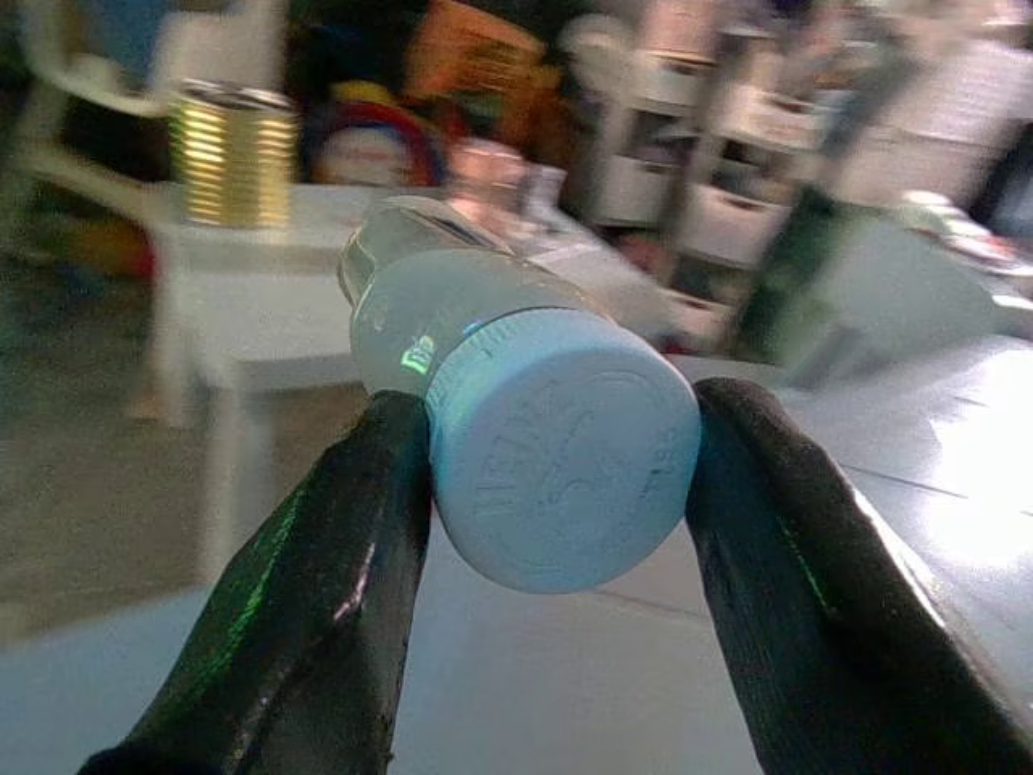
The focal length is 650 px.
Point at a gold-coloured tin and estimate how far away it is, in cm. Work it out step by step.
Location: (233, 154)
Endpoints: (228, 226), (236, 86)
Span in the image = √((236 - 228)² + (226 - 86)²) = 140 px
Physical span ≈ 19.5 cm
Depth = focal length × physical span / span in the image = 650 × 19.5 / 140 = 90.5 cm
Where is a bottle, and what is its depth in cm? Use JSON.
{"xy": [518, 428], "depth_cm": 8.4}
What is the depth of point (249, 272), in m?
0.851
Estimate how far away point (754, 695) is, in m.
0.074
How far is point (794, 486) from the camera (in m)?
0.069
